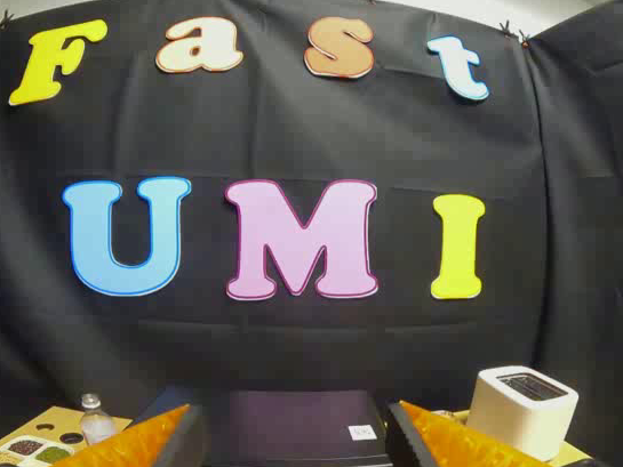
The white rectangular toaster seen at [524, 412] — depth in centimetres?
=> ~45.2cm
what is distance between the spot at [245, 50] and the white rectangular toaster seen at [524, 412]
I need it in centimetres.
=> ~114.6cm
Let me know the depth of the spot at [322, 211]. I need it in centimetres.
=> ~90.9cm
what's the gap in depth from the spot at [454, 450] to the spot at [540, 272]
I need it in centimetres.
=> ~92.2cm
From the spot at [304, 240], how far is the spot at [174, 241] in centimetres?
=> ~31.1cm
